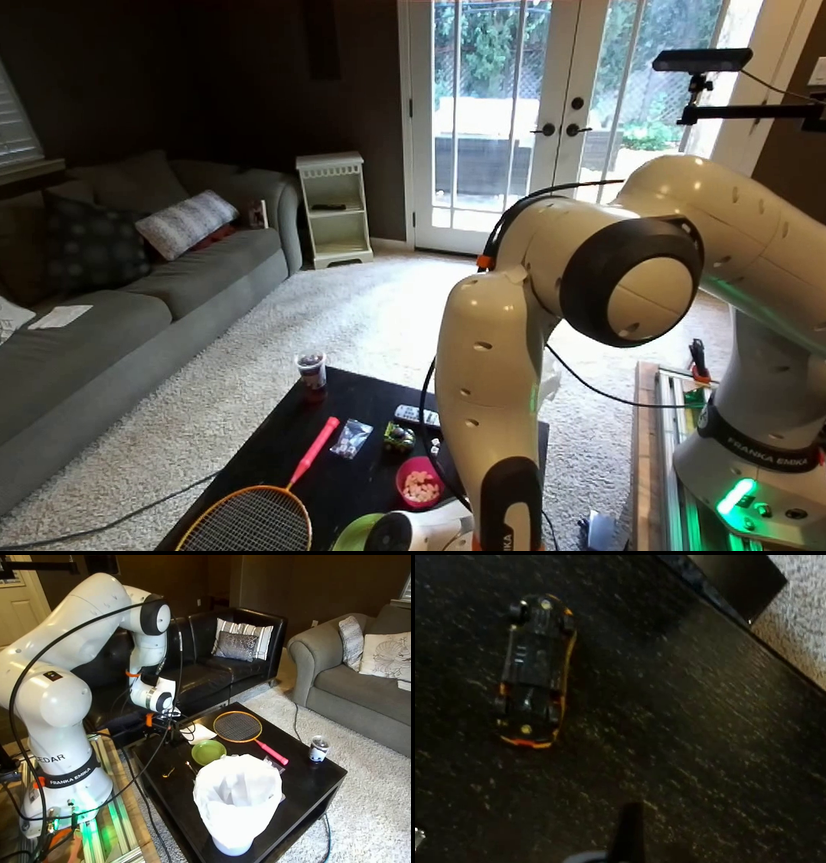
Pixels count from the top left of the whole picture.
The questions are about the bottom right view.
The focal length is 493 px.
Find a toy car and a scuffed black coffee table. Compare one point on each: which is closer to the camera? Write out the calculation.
Toy car: at (537, 671), depth ≈ 23.5 cm
Scuffed black coffee table: at (709, 738), depth ≈ 27.1 cm
Comparison: 23.5 < 27.1
Answer: toy car
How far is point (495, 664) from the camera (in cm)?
24.9
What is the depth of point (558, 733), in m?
0.256
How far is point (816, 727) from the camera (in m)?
0.282
